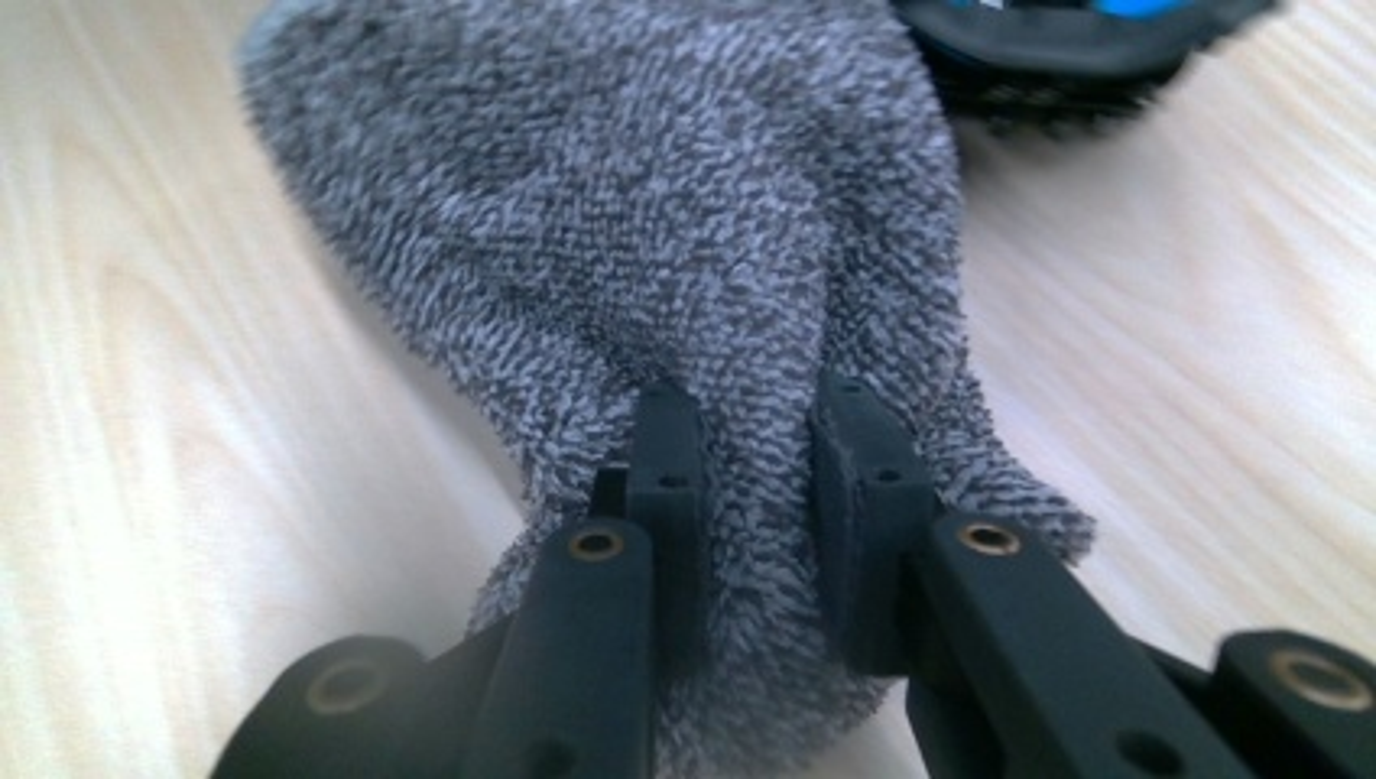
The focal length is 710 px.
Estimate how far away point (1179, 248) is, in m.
0.131
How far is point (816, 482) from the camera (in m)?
0.083
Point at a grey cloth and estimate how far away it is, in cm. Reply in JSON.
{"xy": [627, 186], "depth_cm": 9.0}
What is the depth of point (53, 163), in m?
0.155
